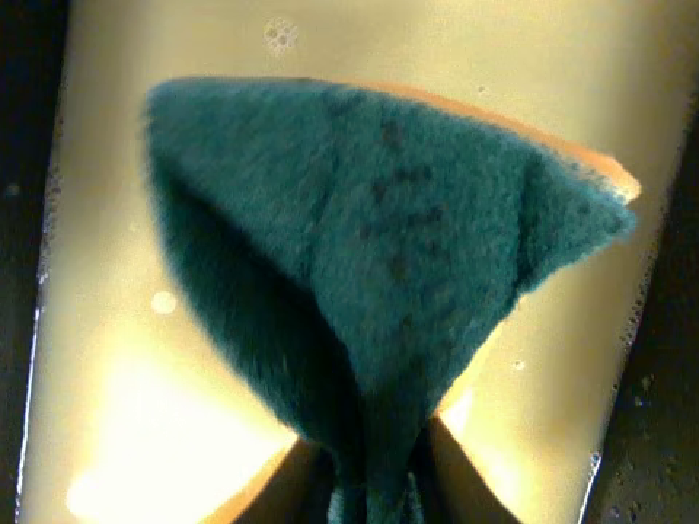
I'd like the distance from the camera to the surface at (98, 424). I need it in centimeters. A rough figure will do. roughly 15 centimeters
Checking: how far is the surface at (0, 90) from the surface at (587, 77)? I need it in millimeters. roughly 155 millimeters
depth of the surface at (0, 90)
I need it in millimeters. roughly 124 millimeters
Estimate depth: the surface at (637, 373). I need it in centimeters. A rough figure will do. roughly 13 centimeters
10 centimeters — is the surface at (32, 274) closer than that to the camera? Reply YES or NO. NO
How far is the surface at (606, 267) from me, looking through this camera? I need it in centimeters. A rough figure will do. roughly 13 centimeters
